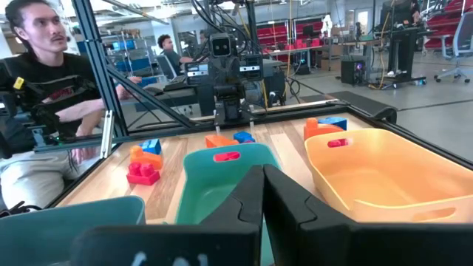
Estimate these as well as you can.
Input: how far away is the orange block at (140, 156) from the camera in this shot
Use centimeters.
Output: Roughly 53.8 cm.
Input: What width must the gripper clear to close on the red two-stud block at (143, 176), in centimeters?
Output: About 4.4 cm across.
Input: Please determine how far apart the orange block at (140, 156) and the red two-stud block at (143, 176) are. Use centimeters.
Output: My estimate is 6.6 cm.
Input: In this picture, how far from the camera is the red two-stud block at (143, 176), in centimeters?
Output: It's roughly 48.9 cm from the lens.
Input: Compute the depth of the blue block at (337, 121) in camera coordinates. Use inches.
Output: Roughly 24.0 in from the viewpoint.
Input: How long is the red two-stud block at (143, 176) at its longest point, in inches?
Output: close to 2.6 in
